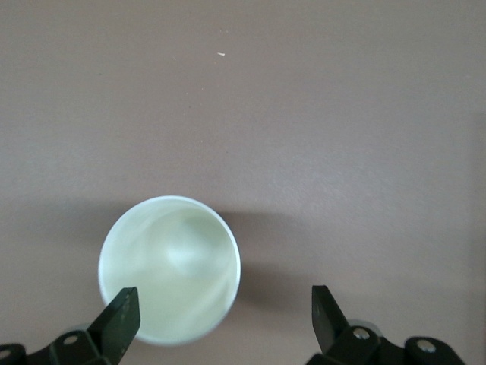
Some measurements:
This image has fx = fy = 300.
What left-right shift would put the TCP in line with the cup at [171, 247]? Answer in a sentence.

The side-to-side move that centers the gripper on the cup at [171, 247] is 4.6 centimetres left.

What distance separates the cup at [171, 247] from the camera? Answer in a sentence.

The scene depth at the cup at [171, 247] is 22.8 centimetres.

